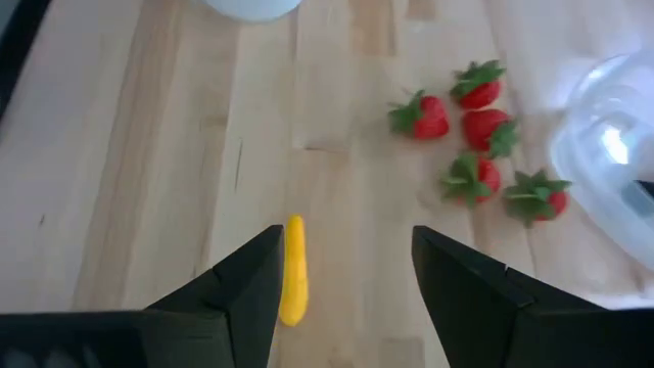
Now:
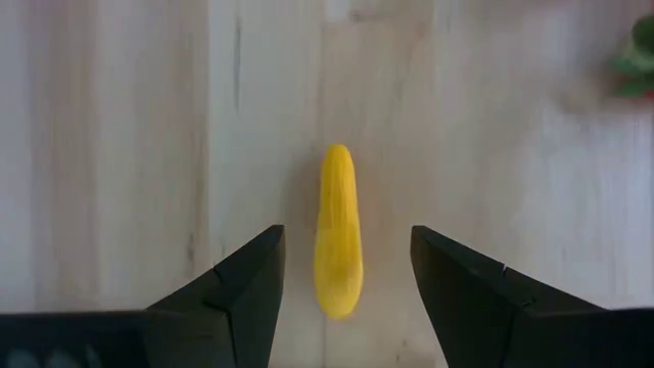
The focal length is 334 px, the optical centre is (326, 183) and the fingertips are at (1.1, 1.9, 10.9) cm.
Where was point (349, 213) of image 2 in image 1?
[301, 255]
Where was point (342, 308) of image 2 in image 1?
[294, 317]
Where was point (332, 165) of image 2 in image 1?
[292, 225]
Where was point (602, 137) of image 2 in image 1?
[445, 221]
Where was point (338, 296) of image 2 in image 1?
[292, 308]
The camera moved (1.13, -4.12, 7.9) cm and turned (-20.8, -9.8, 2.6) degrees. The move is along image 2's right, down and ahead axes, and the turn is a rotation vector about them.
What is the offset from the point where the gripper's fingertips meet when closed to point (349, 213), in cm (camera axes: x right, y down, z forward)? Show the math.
In image 1: (301, 255)
Lens distortion: small
Without the rotation = (301, 255) rotated by (20.8, 9.8, -2.6) degrees = (359, 132)
Disparity in y = 132 − 213 = -81 px
Pixels from centre = 132 − 183 = -51 px
Depth = (focal length × move down − pixels from centre × move ahead) ÷ disparity = (334 × (-4.12) − (-51) × 7.9) ÷ (-81) = (-1376.08 − (-402.9)) ÷ (-81) = -973.18 ÷ (-81) = 12.0 cm
Right of the camera = (x − centre x) × depth ÷ focal length = (349 − 326) × 12.0 ÷ 334 = 0.8 cm
Down from the camera = (y − centre y) × depth ÷ focal length = (213 − 183) × 12.0 ÷ 334 = 1.1 cm
From the fingertips = (right, down, depth) − fingertips = (0.8, 1.1, 12.0) − (1.1, 1.9, 10.9) = (-0.3, -0.8, 1.1) cm
Between the fingers? maybe
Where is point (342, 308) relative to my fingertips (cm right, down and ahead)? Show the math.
In image 1: (294, 317)
Lens distortion: small
Without the rotation = (294, 317) rotated by (20.8, 9.8, -2.6) degrees = (355, 189)
Disparity in y = 189 − 308 = -119 px
Pixels from centre = 189 − 183 = 6 px
Depth = (focal length × move down − pixels from centre × move ahead) ÷ disparity = (334 × (-4.12) − 6 × 7.9) ÷ (-119) = (-1376.08 − 47.4) ÷ (-119) = -1423.48 ÷ (-119) = 12.0 cm
Right of the camera = (x − centre x) × depth ÷ focal length = (342 − 326) × 12.0 ÷ 334 = 0.6 cm
Down from the camera = (y − centre y) × depth ÷ focal length = (308 − 183) × 12.0 ÷ 334 = 4.5 cm
From the fingertips = (right, down, depth) − fingertips = (0.6, 4.5, 12.0) − (1.1, 1.9, 10.9) = (-0.5, 2.6, 1.1) cm
Between the fingers? no
